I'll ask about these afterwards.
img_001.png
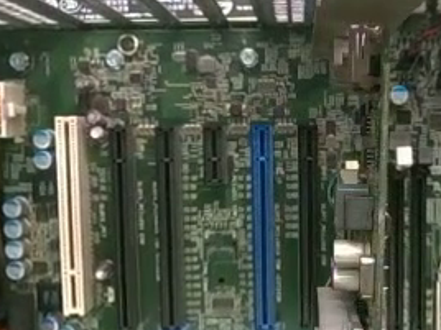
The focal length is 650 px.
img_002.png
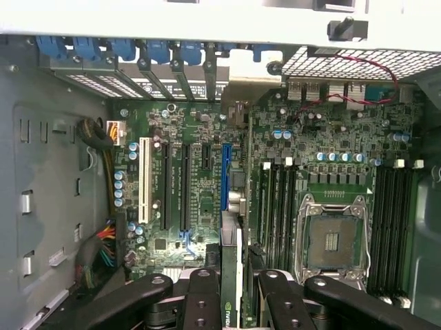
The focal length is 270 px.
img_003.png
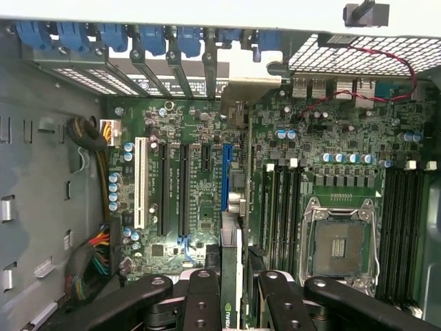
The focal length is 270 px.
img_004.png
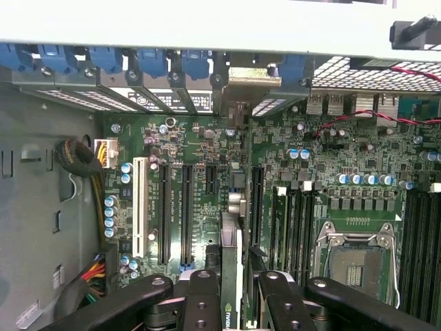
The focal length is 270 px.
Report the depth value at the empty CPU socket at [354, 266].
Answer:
9.8 in
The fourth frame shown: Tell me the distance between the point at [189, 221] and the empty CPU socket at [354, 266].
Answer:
6.3 in
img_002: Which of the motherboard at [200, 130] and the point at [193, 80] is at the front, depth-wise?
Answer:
the point at [193, 80]
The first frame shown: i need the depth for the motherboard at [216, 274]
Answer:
11.5 in
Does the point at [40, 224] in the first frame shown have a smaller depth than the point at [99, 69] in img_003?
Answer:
no
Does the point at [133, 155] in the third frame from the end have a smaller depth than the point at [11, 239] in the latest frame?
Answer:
no
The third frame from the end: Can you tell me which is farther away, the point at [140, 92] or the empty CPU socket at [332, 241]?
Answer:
the empty CPU socket at [332, 241]
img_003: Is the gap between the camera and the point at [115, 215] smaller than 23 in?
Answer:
yes
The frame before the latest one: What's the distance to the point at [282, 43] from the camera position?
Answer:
5.6 in
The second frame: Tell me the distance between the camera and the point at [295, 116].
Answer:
10.3 in
